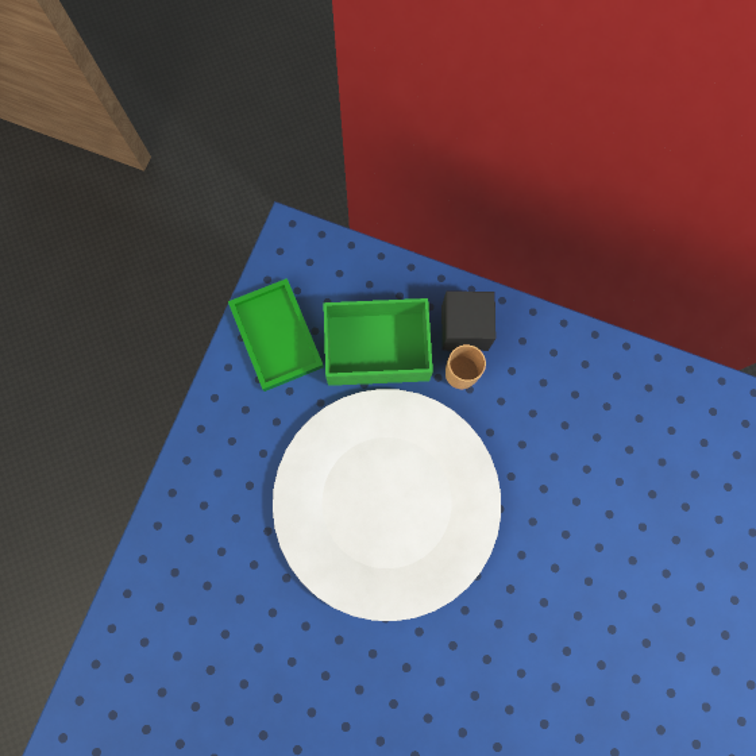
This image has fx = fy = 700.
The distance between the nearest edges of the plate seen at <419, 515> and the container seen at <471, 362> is 0.026 m.
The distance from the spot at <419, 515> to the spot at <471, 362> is 0.181 m.
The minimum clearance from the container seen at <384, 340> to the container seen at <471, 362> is 0.017 m.
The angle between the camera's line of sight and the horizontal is 78°.
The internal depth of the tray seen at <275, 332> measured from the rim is 0.008 m.
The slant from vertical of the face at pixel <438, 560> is 73°.
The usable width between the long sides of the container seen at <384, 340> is 0.076 m.
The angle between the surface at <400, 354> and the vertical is 90°.
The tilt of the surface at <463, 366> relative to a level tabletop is 1°.
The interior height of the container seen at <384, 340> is 0.044 m.
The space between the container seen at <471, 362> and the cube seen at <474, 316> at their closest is 0.007 m.
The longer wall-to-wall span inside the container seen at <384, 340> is 0.109 m.
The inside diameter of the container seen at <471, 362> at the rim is 0.038 m.
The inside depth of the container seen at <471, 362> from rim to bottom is 0.043 m.
